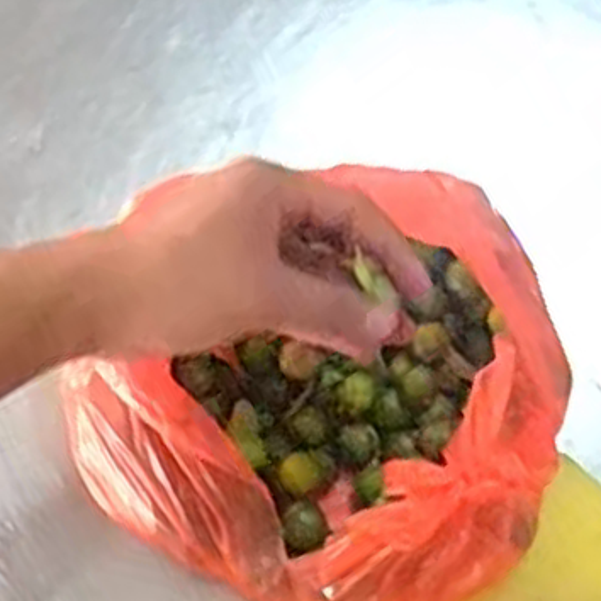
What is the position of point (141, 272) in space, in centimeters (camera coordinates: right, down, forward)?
(-6.2, -1.1, 43.9)

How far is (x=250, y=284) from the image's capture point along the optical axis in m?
0.460

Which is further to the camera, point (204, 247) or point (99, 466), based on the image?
point (99, 466)

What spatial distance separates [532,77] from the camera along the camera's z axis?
2.311 ft

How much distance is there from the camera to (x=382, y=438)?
59.9 cm

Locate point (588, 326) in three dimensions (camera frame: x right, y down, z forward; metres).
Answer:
(0.167, 0.015, 0.645)

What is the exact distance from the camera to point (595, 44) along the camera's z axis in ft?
2.334

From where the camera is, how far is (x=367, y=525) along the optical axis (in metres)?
0.540

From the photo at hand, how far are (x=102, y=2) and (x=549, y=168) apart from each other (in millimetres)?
296

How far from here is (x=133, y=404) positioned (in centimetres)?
54.8

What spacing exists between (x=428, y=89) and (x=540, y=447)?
0.247 m

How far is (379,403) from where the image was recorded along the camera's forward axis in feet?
1.967

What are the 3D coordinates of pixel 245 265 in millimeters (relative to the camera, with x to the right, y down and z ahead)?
(-23, -14, 459)

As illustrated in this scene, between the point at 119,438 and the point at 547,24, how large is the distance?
37.9cm

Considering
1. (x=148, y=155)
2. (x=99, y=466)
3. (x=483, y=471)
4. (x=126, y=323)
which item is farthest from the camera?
(x=148, y=155)

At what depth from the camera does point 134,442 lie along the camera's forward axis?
55.7 cm

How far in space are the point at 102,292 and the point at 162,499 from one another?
153 mm

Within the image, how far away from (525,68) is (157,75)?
22.9 centimetres

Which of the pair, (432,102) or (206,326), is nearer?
(206,326)

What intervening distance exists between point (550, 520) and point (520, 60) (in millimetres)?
296

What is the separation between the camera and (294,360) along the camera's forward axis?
58.9 cm

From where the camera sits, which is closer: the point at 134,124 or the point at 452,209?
the point at 452,209

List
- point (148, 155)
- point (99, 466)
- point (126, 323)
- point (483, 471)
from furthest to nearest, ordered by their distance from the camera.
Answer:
point (148, 155) > point (99, 466) > point (483, 471) > point (126, 323)
